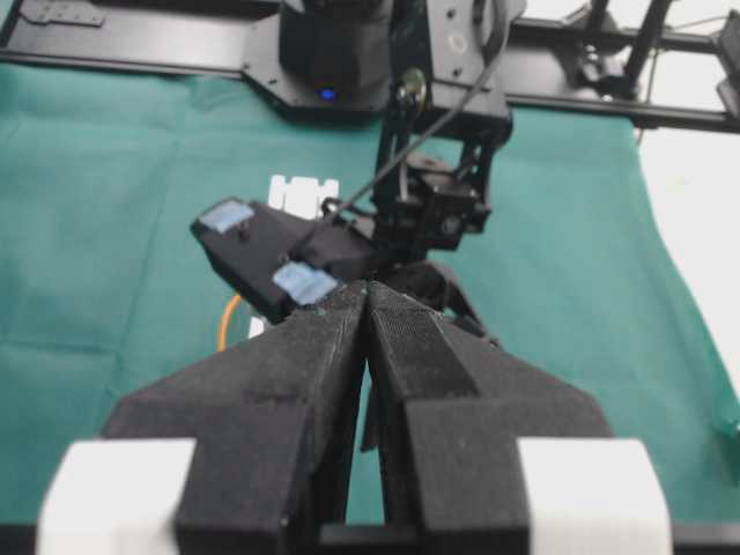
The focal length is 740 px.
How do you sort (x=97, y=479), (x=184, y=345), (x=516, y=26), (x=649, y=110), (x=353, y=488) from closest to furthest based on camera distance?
(x=97, y=479) < (x=353, y=488) < (x=184, y=345) < (x=649, y=110) < (x=516, y=26)

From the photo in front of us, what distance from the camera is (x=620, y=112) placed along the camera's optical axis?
2.591 feet

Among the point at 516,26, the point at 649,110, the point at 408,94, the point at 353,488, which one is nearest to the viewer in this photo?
the point at 408,94

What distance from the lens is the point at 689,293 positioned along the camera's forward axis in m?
0.64

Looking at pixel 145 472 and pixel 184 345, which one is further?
pixel 184 345

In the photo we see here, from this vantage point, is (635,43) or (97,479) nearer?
(97,479)

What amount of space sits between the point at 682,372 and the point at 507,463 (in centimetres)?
57.3

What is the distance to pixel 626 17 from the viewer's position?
0.92 metres

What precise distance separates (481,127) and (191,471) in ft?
1.09

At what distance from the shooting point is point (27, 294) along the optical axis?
1.883 feet

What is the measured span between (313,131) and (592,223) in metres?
0.28

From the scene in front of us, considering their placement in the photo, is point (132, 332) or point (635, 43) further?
point (635, 43)

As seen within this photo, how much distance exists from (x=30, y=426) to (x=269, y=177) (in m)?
0.30

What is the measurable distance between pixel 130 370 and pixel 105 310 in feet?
0.20

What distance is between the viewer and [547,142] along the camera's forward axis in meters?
0.75

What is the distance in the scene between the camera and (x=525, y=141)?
2.458ft

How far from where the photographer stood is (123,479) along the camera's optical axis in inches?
2.58

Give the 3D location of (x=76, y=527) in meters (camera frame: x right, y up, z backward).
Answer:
(-0.024, -0.022, -0.062)

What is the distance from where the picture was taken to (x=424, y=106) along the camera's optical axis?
36.5 centimetres

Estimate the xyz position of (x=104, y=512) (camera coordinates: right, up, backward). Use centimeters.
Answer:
(-2.2, -2.1, -6.3)

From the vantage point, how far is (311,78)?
2.440 feet

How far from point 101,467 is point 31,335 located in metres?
0.53

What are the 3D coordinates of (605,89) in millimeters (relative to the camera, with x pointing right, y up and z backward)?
(277, 206, -827)
